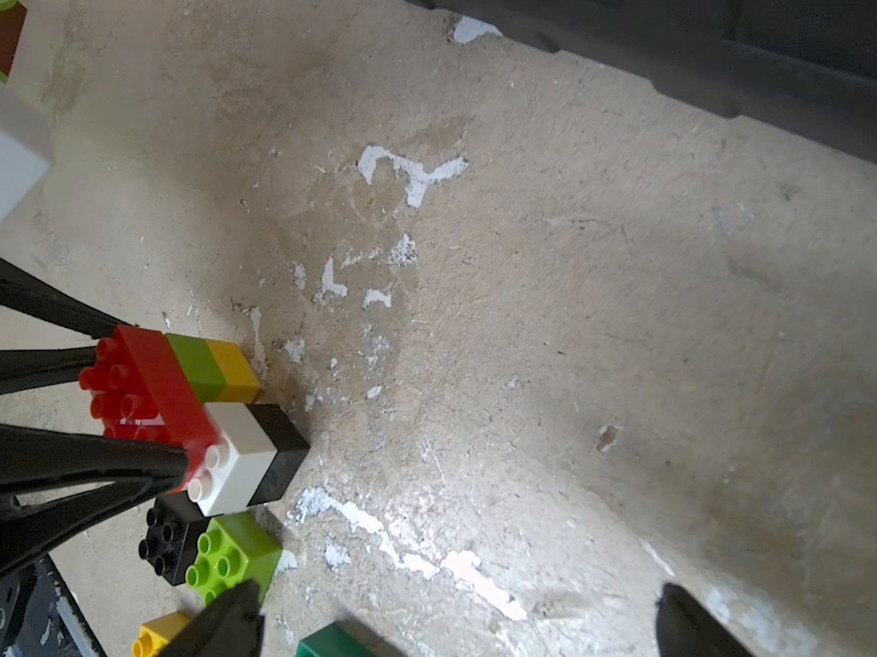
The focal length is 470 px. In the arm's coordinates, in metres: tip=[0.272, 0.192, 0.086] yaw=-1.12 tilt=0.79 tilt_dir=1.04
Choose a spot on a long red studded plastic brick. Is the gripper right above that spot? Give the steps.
Long red studded plastic brick: pixel (157, 392)
Spot straight below the gripper: (562, 539)
Gap right in the image ≈ -0.145 m
Gap up in the image ≈ 0.048 m
Image right, in the arm's axes = (cos(yaw), sin(yaw)) = (cos(-1.12), sin(-1.12)) = (0.436, -0.900)
Image up, in the arm's axes = (-sin(yaw), cos(yaw)) = (0.900, 0.436)
Move = gap right × image right + gap up × image up = -0.145 × (0.436, -0.900) + 0.048 × (0.900, 0.436) = (-0.020, 0.151) m
New position = tip + move = (0.272, 0.192) + (-0.020, 0.151) = (0.252, 0.343) m
Length of the move = √((-0.020)² + 0.151²) = 0.152 m
Lined up (within 0.02 m)? 0.152 ≥ 0.02, so no
